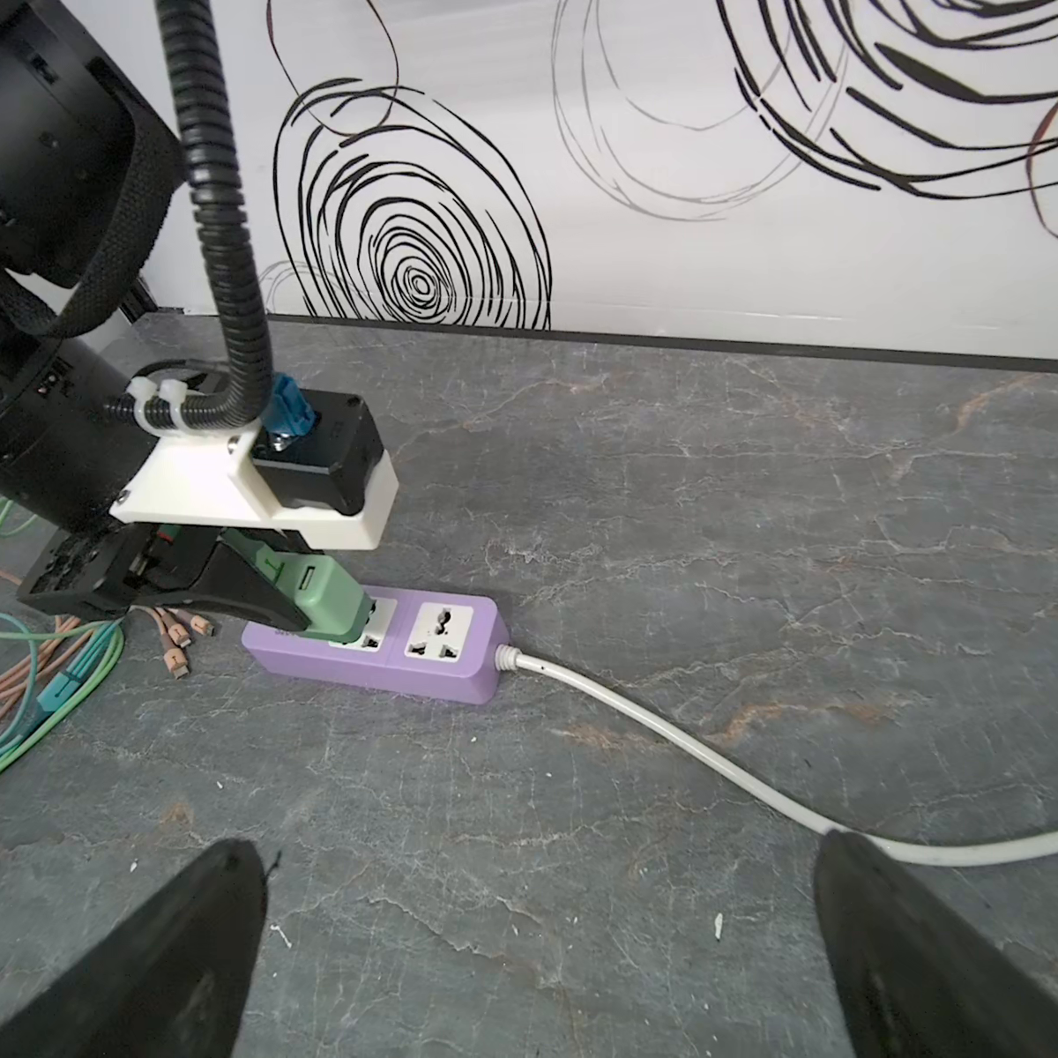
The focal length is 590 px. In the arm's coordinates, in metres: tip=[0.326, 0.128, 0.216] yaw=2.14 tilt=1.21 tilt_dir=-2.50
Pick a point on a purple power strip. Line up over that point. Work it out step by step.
Purple power strip: pixel (388, 670)
Spot straight below the gripper: (622, 1006)
Offset right in the image ~ -0.114 m
Offset up in the image ~ 0.143 m
Image right, in the arm's axes = (cos(yaw), sin(yaw)) = (cos(2.14), sin(2.14)) = (-0.539, 0.842)
Image up, in the arm's axes = (-sin(yaw), cos(yaw)) = (-0.842, -0.539)
Move = offset right * image right + offset up * image up = -0.114 * (-0.539, 0.842) + 0.143 * (-0.842, -0.539) = (-0.059, -0.173) m
Goal = tip + move = (0.326, 0.128) + (-0.059, -0.173) = (0.267, -0.045) m
Distance to move = sqrt((-0.059)**2 + (-0.173)**2) = 0.183 m
Lined up before the move (within 0.02 m)? 0.183 >= 0.02, so no
